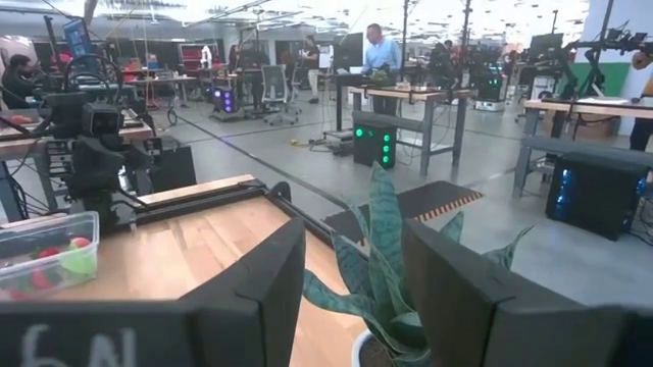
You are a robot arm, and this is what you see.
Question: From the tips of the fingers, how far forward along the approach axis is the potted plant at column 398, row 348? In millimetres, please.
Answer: approximately 98 mm

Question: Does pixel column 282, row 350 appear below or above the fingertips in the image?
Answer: below

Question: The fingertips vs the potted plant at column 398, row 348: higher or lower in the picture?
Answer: higher

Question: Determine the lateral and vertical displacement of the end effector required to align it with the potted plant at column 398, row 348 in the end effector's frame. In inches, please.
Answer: 1.8 in right and 6.1 in down

